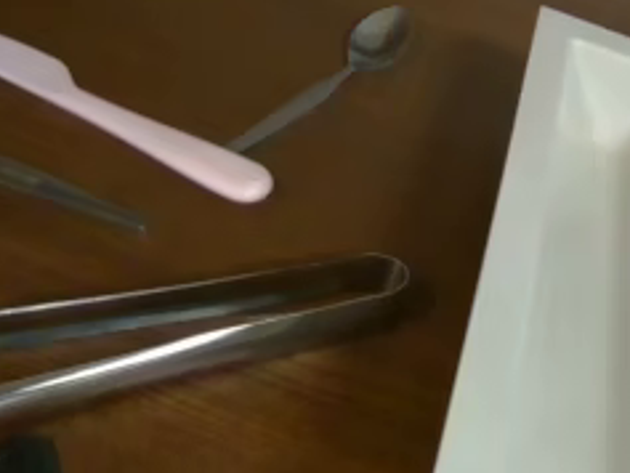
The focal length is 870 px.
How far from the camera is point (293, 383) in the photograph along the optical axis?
0.954 ft

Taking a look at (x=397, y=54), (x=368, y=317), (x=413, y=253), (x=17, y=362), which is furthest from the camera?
(x=397, y=54)

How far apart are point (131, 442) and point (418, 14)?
11.92 inches

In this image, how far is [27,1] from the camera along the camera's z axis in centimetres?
42.0

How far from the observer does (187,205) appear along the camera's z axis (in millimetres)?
343

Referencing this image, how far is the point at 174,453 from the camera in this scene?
268mm

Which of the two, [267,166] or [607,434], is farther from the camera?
[267,166]

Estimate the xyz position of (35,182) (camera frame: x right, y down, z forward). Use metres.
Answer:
(-0.099, -0.021, 0.338)

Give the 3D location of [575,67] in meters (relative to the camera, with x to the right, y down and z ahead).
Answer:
(0.126, -0.082, 0.400)

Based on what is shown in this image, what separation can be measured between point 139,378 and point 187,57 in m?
0.18

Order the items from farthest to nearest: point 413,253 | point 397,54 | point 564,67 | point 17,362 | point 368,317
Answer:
point 397,54 > point 564,67 > point 413,253 > point 368,317 > point 17,362

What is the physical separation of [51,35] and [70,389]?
192mm

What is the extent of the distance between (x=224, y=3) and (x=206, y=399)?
239 mm

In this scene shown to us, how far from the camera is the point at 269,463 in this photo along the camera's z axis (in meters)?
0.27

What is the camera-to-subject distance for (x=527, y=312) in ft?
0.87

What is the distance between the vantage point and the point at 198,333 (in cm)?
29.8

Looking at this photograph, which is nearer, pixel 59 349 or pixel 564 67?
pixel 59 349

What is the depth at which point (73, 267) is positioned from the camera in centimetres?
31.3

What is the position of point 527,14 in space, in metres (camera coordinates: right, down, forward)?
(0.129, -0.135, 0.507)

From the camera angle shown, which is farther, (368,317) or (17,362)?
(368,317)

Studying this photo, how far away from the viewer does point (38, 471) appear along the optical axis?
9.9 centimetres

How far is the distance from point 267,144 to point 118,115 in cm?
6.0

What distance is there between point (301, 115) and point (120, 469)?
18.4 centimetres
